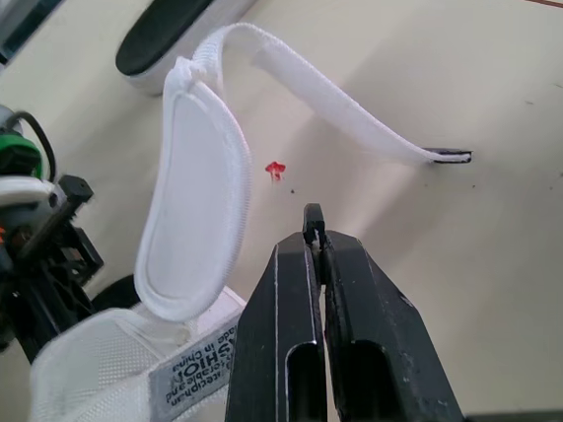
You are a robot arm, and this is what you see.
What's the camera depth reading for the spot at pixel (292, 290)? Approximately 7.3 cm.
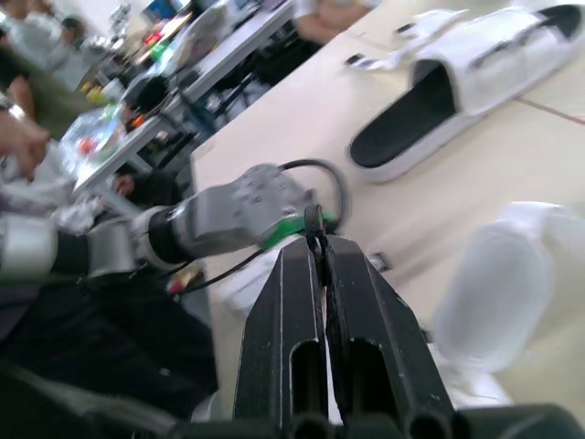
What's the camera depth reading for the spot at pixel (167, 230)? Approximately 32.3 cm.
